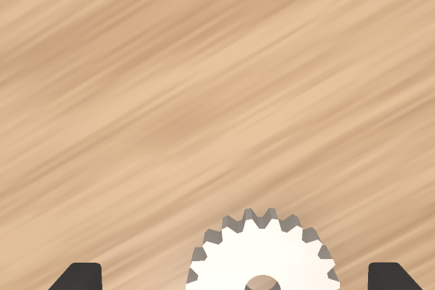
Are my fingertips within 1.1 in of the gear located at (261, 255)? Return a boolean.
true
